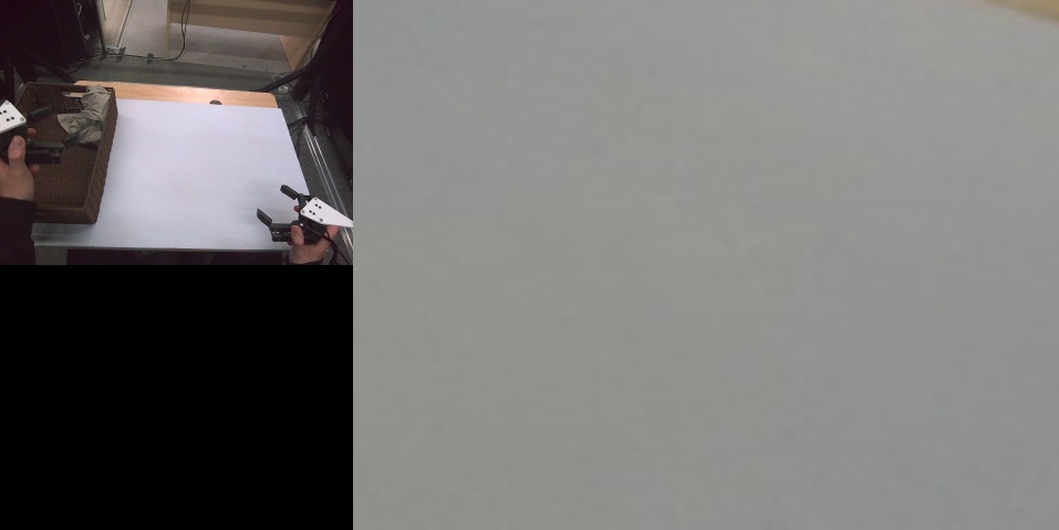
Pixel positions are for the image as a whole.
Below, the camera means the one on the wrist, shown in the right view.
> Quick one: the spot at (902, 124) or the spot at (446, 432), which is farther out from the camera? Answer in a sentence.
I'd go with the spot at (902, 124).
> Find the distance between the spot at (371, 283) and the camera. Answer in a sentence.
I'd say 29.8 centimeters.
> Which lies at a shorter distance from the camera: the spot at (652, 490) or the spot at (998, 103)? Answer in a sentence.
It looks like the spot at (652, 490) is nearer.
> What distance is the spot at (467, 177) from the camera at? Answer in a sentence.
It's 34.6 centimeters away.
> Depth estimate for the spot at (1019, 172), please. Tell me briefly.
37.6 centimeters or so.
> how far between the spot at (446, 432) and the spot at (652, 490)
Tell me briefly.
4.9 centimeters
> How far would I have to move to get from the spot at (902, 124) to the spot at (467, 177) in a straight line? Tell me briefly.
14.5 centimeters
